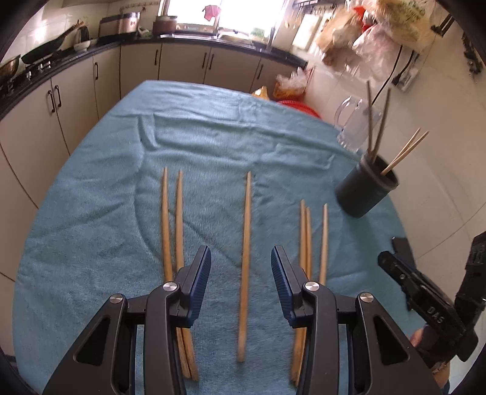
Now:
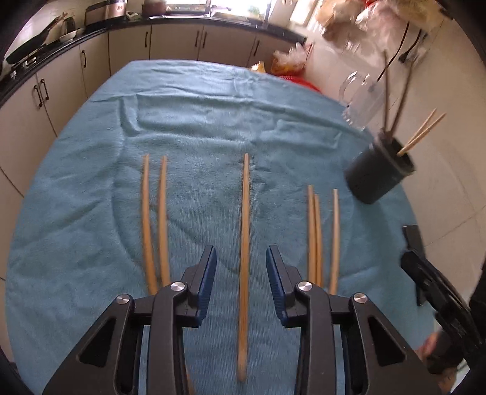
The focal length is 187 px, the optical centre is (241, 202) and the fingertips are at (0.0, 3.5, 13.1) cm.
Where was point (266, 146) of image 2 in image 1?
[266, 166]
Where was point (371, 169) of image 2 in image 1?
[357, 186]
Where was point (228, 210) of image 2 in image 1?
[233, 217]
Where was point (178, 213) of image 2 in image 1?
[192, 217]
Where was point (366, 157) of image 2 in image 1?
[353, 176]
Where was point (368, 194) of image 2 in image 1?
[356, 208]
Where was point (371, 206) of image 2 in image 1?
[359, 220]
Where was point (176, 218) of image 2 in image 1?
[190, 221]
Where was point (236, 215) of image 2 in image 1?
[239, 222]
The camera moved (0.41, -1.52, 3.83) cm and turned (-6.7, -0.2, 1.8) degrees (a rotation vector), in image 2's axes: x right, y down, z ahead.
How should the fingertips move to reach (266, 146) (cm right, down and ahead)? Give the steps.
In image 1: (266, 166)
Lens distortion: small
Corrected for the turn = (266, 166) rotated by (6.7, 0.2, -1.8) degrees = (266, 142)
Disparity in y = 142 − 146 = -4 px, too small to triangulate
Depth ≈ 24.6 cm
Right of the camera ≈ 3.4 cm
Down from the camera ≈ -7.6 cm
Offset = (right, down, depth) − fingertips = (3.4, -7.6, 24.6) − (0.0, 3.5, 13.1) = (3.4, -11.1, 11.5) cm
Between the fingers? no
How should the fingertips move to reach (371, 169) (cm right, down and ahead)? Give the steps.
In image 1: (357, 186)
Lens distortion: too large to triangulate
Depth ≈ 21.3 cm
Right of the camera ≈ 18.2 cm
Down from the camera ≈ -4.7 cm
Offset = (right, down, depth) − fingertips = (18.2, -4.7, 21.3) − (0.0, 3.5, 13.1) = (18.2, -8.2, 8.2) cm
Between the fingers? no
